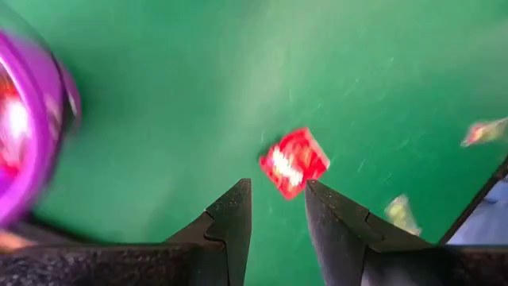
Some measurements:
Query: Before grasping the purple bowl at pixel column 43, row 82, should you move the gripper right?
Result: no
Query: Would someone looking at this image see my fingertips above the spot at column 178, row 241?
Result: Yes.
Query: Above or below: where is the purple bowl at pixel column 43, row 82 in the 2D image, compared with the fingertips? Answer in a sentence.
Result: The purple bowl at pixel column 43, row 82 appears above the fingertips in the 2D image.
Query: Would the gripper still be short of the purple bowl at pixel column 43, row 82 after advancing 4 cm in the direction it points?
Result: yes
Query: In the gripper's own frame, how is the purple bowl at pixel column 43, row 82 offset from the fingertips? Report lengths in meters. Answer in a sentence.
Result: Move 0.143 m to the left, 0.038 m up and 0.065 m forward.
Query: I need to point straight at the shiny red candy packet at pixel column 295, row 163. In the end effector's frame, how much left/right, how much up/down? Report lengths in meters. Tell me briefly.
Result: Move 0.040 m to the right and 0.080 m down.
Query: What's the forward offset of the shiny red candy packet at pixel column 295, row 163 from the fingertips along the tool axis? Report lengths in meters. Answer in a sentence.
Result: The shiny red candy packet at pixel column 295, row 163 lies ahead of the gripper tips, along the gripper axis, by 0.209 m.
